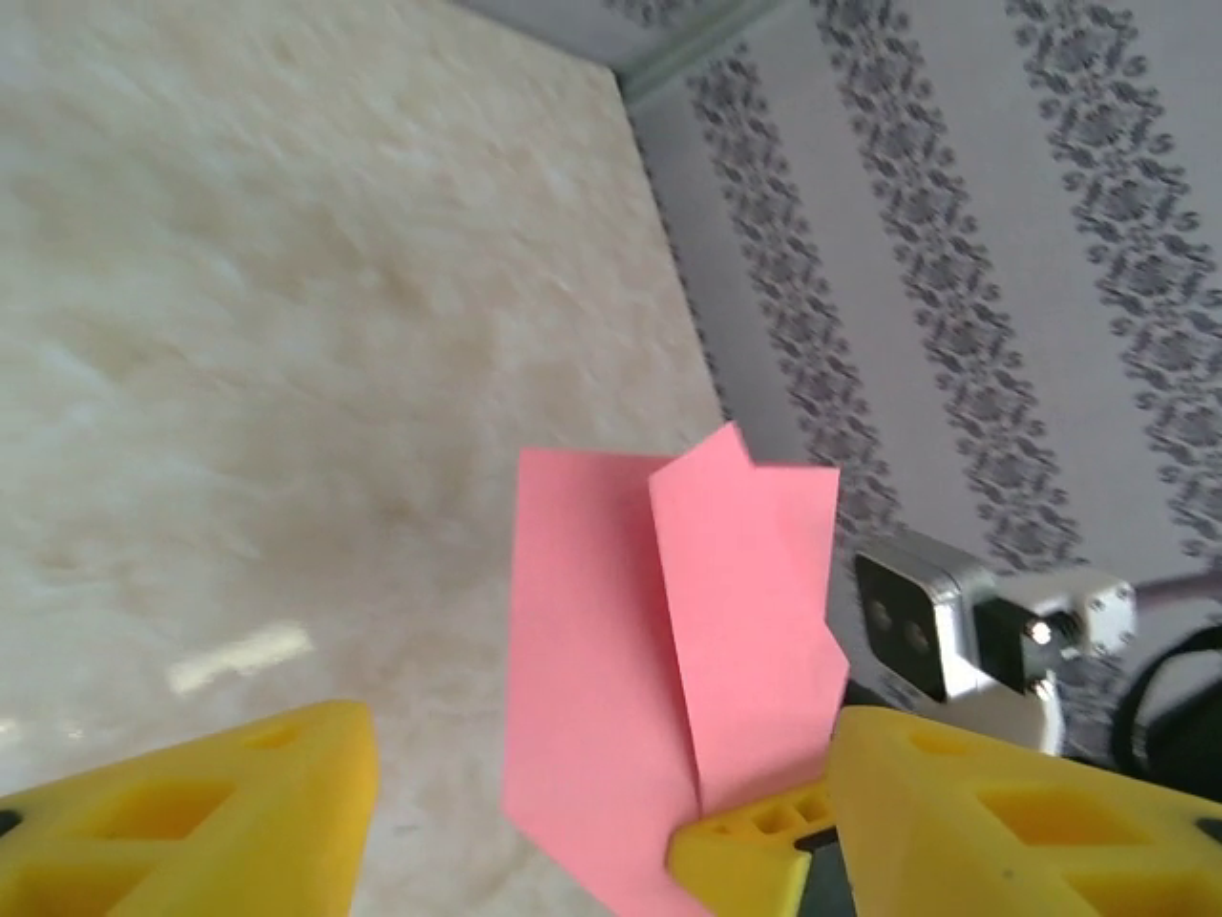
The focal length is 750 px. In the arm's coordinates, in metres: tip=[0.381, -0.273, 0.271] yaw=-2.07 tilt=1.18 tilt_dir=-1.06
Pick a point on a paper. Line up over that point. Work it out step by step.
Paper: at (631, 652)
Going straight down, the gripper lands: left of the image
Offset right in the image ≈ 0.079 m
Offset up in the image ≈ 0.029 m
Image right, in the arm's axes = (cos(yaw), sin(yaw)) = (cos(-2.07), sin(-2.07)) = (-0.479, -0.878)
Image up, in the arm's axes = (-sin(yaw), cos(yaw)) = (0.878, -0.479)
Move = offset right * image right + offset up * image up = 0.079 * (-0.479, -0.878) + 0.029 * (0.878, -0.479) = (-0.012, -0.083) m
Goal = tip + move = (0.381, -0.273) + (-0.012, -0.083) = (0.369, -0.356) m
Length of the move = sqrt((-0.012)^2 + (-0.083)^2) = 0.084 m
Already lined up (within 0.02 m)? 0.084 >= 0.02, so no
